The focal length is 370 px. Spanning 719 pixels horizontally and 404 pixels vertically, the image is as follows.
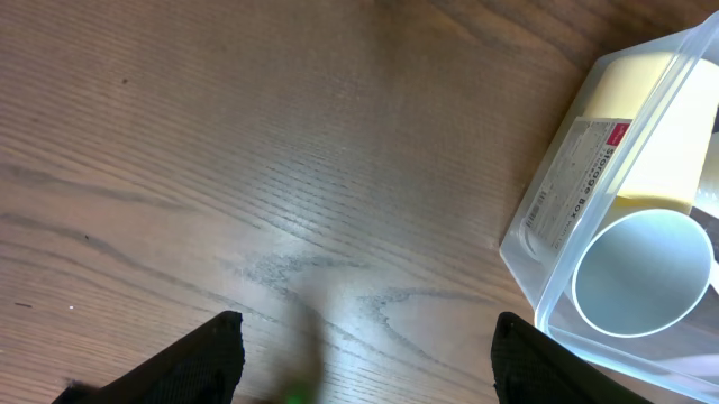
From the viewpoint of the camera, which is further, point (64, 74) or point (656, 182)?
point (64, 74)

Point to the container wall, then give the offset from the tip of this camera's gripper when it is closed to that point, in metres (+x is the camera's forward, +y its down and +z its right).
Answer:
[573,168], offset (0.123, -0.054, 0.128)

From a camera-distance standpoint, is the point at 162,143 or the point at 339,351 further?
the point at 339,351

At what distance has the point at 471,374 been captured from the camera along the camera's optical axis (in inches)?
12.69

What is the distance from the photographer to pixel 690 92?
0.627 feet

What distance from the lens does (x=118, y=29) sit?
0.803ft

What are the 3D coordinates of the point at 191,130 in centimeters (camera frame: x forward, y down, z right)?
(26.4, -5.2, -12.4)

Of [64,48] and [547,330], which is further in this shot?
[64,48]

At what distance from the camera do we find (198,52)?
24.9cm

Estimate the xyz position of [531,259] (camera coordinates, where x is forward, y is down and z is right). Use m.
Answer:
(0.228, 0.036, 0.106)

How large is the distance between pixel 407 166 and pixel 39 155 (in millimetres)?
274

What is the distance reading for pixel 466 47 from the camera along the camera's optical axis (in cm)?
24.7

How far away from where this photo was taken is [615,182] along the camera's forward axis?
173 millimetres

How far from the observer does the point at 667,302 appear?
20.7 cm

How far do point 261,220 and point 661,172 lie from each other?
0.840 feet

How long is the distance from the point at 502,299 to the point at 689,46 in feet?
0.677

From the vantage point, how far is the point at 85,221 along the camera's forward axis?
28.4 cm
